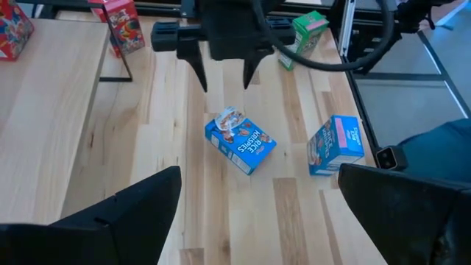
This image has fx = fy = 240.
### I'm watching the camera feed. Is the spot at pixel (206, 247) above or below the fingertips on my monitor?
The spot at pixel (206, 247) appears below the fingertips in the photo.

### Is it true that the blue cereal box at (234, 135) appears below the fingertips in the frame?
No.

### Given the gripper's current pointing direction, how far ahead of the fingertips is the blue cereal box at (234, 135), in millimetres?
About 328 mm.

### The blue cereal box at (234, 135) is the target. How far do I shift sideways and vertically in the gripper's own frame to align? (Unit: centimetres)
Go 1.8 cm to the left and 9.9 cm down.

